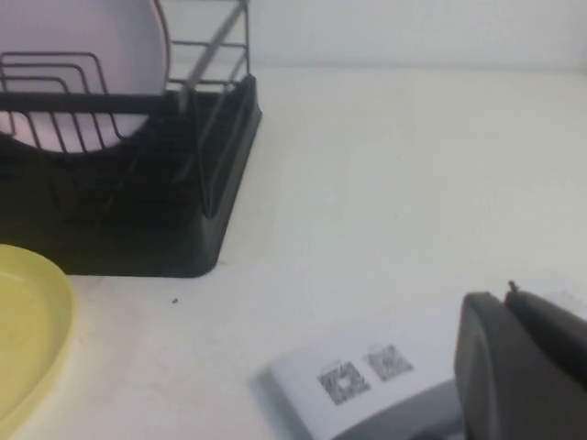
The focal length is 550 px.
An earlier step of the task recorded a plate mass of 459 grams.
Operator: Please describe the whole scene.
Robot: A black rack holding a pale, round, plate-like item stands at the upper left of a white surface, and a yellow object with a curved rim lies below it. Toward the lower right is a white object bearing two square printed codes. A dark part, apparently belonging to the gripper, enters the view at the right edge.
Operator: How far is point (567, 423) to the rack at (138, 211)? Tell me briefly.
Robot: Best guess: 33.9 centimetres.
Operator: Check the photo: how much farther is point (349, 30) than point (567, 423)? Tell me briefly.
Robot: Approximately 65.2 centimetres.
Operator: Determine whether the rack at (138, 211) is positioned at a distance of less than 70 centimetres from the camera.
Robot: yes
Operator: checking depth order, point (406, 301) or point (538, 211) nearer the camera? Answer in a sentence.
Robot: That would be point (406, 301).
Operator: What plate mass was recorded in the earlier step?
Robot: The recorded plate mass was 459 grams.
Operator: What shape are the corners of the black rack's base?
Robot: The visible corner at the base of the black rack is rounded.
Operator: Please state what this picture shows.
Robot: The picture shows a white surface holding a black rack with a pale round item in it, a yellow object with a curved rim, and a white object with two square printed codes, with a dark gripper part at the edge.
